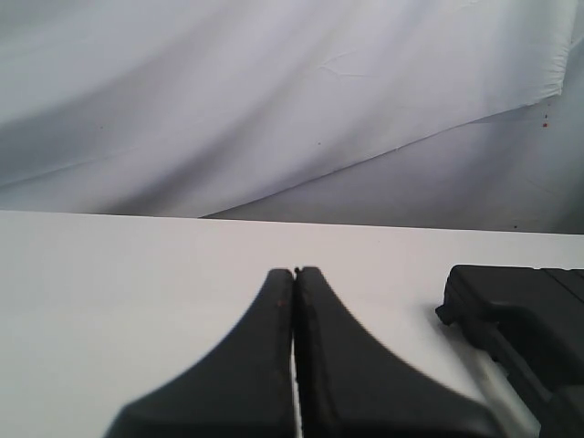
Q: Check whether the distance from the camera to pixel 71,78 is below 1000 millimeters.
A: Yes
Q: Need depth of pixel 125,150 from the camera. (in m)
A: 0.831
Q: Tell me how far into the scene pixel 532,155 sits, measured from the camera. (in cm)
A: 89.2
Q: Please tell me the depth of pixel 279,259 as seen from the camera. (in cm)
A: 60.0
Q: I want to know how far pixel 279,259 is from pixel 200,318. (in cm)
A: 15.8
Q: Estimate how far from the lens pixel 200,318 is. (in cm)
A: 47.1
